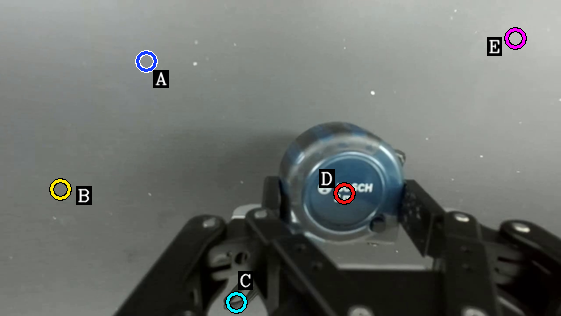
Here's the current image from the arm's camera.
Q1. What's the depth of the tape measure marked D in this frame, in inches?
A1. 5.9 in

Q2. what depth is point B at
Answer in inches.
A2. 8.7 in

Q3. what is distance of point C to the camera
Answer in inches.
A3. 10.0 in

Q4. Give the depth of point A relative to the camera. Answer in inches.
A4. 8.1 in

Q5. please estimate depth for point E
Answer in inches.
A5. 8.9 in

